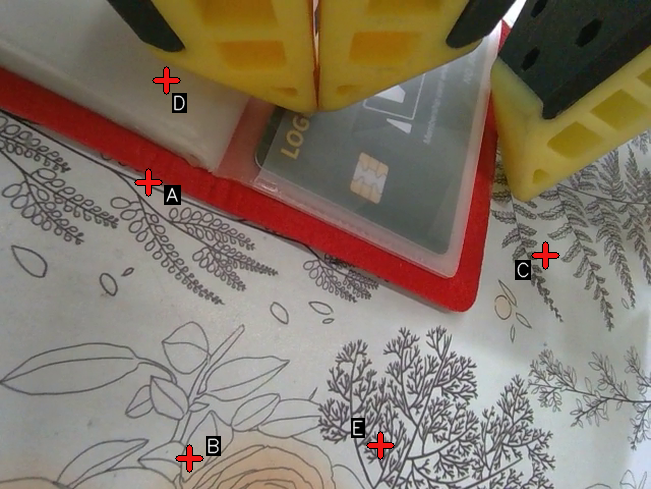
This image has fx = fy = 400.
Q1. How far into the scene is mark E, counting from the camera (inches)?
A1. 3.7 inches

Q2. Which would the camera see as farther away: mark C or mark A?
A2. Mark C

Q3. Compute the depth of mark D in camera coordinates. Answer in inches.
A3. 3.1 inches

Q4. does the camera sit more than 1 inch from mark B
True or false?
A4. True

